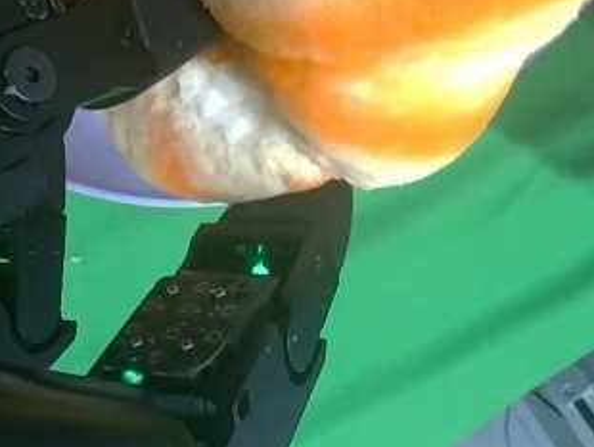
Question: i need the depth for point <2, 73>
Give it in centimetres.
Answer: The camera is 7.3 centimeters from point <2, 73>.

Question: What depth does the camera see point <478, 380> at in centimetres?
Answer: It's roughly 43.6 centimeters from the lens.

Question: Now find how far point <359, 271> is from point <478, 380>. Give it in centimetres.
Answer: I'd say 16.8 centimeters.

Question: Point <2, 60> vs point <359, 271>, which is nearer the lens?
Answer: It looks like point <2, 60> is nearer.

